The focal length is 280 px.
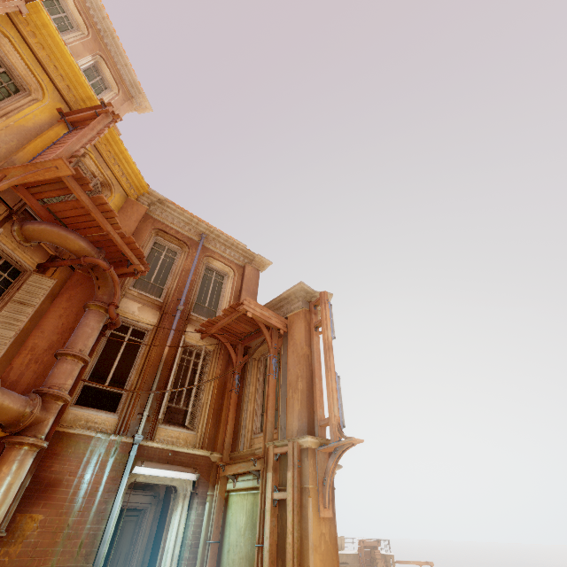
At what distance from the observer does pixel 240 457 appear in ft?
26.1

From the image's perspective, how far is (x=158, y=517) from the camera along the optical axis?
338 inches

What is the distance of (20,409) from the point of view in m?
5.36

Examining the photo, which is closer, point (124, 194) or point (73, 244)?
point (73, 244)

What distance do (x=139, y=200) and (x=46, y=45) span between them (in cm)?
473

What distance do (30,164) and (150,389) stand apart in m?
6.12

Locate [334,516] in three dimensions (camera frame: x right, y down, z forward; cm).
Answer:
(106, 487, 592)

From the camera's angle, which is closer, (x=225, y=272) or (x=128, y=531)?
(x=128, y=531)

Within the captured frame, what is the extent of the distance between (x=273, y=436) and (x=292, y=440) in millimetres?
890

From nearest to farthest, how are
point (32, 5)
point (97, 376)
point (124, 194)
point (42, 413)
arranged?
point (42, 413) < point (32, 5) < point (124, 194) < point (97, 376)

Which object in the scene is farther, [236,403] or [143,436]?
[236,403]

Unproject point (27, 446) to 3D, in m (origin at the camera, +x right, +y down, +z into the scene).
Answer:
(-4.91, 3.11, 5.43)

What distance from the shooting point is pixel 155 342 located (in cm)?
891

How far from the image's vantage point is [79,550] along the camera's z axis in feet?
18.6

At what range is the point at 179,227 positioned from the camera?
1189 cm

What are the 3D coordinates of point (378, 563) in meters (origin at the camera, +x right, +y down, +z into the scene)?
(8.19, 24.05, 24.39)

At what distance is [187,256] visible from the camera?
1151 cm

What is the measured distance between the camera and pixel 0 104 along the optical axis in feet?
22.7

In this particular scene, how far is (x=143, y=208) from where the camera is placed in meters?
11.0

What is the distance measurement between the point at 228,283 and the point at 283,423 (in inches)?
261

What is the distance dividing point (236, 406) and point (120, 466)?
11.5 ft

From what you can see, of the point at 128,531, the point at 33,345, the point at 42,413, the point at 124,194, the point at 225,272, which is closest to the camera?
the point at 42,413

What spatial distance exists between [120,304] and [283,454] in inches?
257
